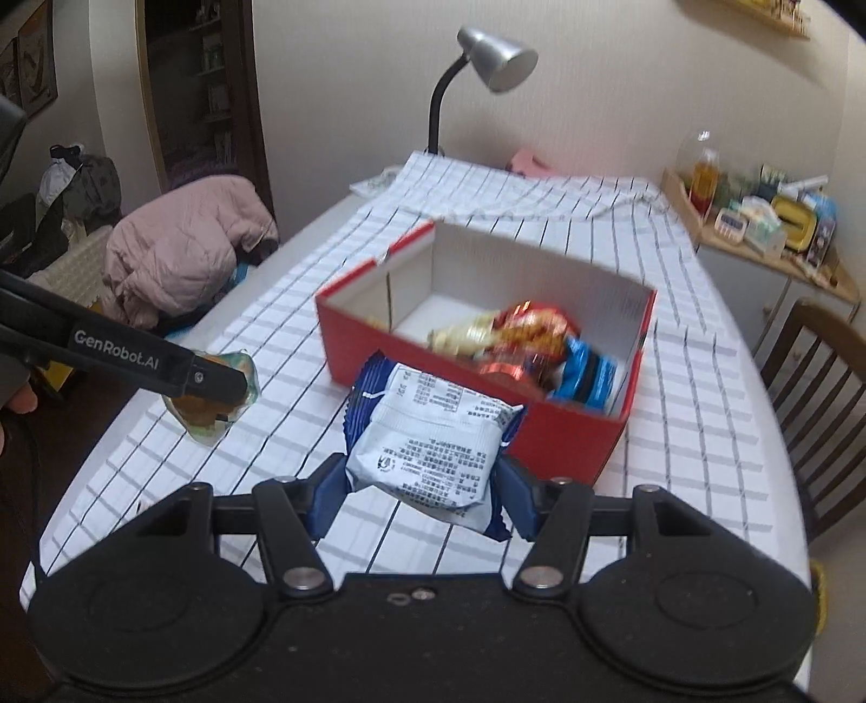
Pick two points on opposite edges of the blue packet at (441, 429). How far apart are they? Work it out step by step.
Real size ≈ 5.0 cm
Edges: (414, 507), (457, 385)
Apparent size = √((457 - 414)² + (507 - 385)²) = 129 px
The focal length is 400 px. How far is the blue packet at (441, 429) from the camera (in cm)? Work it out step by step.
Depth = focal length × real size / apparent size = 400 × 5.0 / 129 = 15.5 cm
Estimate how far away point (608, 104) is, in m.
0.83
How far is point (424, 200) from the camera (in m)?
0.82
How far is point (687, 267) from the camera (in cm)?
64.6
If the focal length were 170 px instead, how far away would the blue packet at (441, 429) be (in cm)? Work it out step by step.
Depth = focal length × real size / apparent size = 170 × 5.0 / 129 = 6.6 cm
